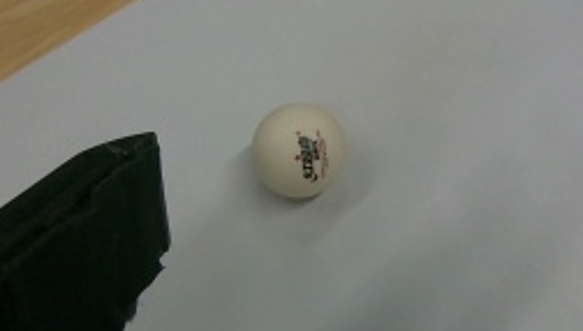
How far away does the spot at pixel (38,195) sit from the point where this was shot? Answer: Approximately 7.5 centimeters.
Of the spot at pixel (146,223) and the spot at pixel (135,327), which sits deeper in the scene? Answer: The spot at pixel (135,327) is further.
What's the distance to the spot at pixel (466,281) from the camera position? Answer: I'd estimate 20.1 centimeters.
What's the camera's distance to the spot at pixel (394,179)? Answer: About 22.7 centimeters from the camera.
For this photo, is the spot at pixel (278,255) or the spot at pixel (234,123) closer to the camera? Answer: The spot at pixel (278,255), by the look of it.
